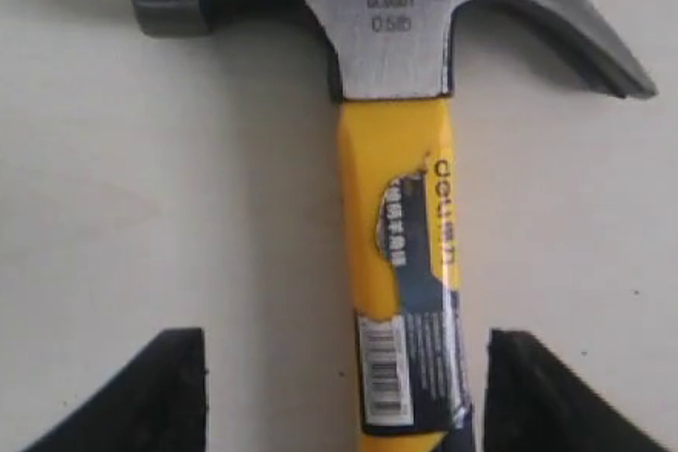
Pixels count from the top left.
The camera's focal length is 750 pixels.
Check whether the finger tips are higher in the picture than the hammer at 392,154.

no

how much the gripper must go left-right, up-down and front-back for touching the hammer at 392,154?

right by 0.8 cm; up by 2.2 cm; forward by 4.8 cm

